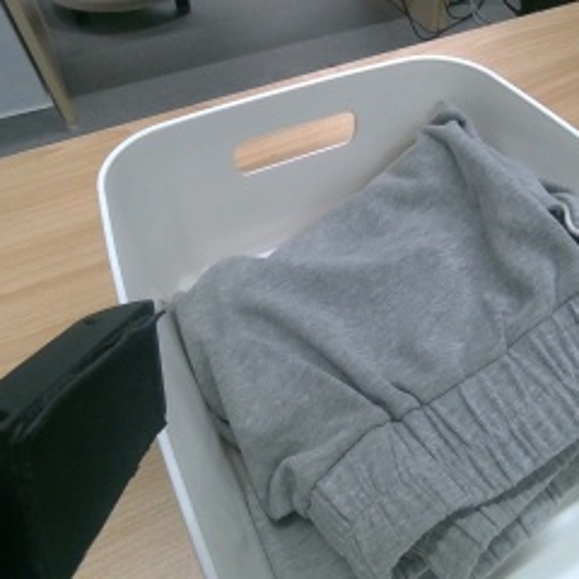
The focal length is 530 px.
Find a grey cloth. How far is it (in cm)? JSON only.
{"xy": [420, 353], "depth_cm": 21.5}
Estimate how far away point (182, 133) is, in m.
0.244
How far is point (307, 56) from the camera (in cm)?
160.3
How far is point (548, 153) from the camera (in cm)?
25.1
